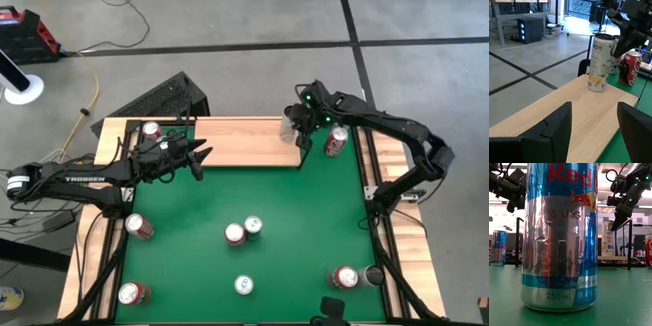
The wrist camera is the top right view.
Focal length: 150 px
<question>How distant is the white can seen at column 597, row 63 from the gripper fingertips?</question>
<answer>315 millimeters.</answer>
